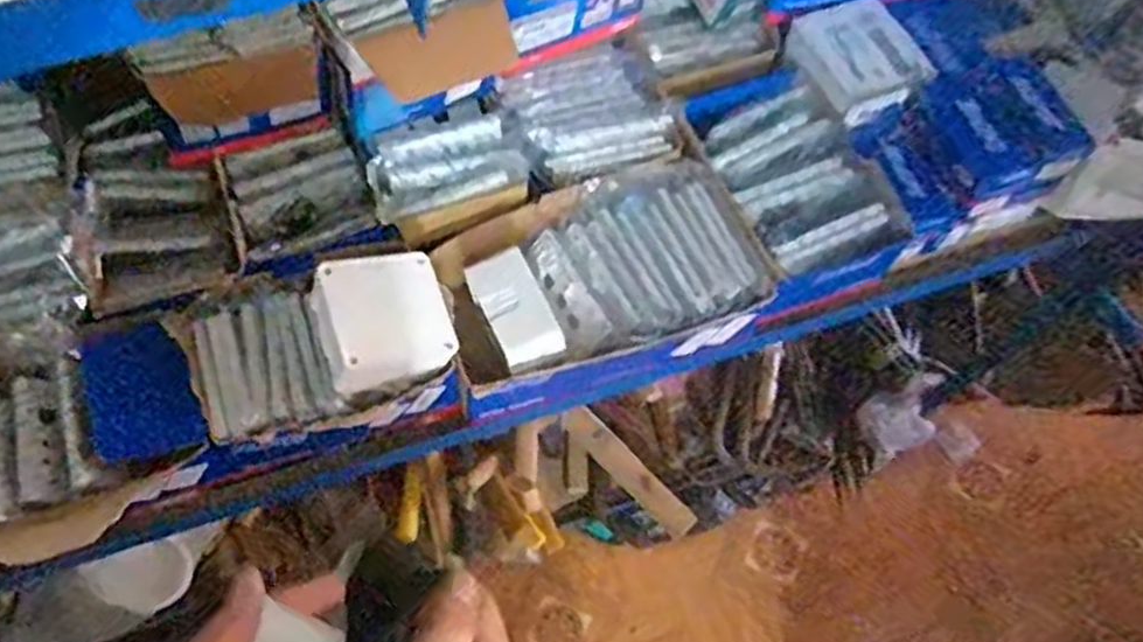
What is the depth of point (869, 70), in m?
0.84
